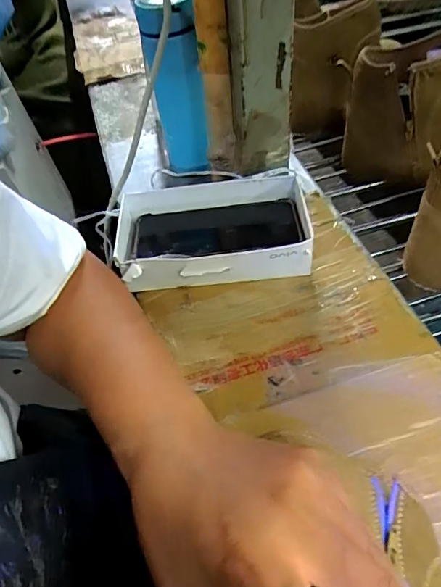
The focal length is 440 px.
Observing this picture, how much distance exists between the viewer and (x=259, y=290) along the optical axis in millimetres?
433

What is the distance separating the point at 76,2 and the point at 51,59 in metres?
0.135

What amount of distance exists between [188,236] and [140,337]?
241 millimetres

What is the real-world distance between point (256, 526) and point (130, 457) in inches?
3.09

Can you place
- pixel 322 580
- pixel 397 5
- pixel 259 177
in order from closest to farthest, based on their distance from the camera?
pixel 322 580 < pixel 259 177 < pixel 397 5

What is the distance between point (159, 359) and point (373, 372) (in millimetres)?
189

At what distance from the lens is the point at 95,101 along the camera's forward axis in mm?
675

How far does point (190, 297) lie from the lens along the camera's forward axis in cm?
43.9

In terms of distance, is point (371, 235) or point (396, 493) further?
point (371, 235)

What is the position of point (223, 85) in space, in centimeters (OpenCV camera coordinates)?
(0.3, -19.9, 42.5)

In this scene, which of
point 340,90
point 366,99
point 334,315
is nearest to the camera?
point 334,315

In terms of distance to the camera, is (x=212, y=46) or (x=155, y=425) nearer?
(x=155, y=425)

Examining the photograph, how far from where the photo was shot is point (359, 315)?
40.4 cm

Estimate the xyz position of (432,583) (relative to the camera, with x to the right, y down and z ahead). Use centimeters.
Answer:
(10.9, 14.9, 22.9)

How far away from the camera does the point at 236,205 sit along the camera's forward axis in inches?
18.93

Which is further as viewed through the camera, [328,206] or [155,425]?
[328,206]

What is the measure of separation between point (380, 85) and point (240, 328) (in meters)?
0.321

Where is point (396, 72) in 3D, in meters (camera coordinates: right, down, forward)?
(0.192, -0.241, 0.485)

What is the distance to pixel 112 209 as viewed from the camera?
530 millimetres

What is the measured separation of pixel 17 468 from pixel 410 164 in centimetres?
50.9

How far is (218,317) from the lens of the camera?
41.8 cm

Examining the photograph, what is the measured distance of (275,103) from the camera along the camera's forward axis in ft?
1.398

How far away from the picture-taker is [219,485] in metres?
0.189
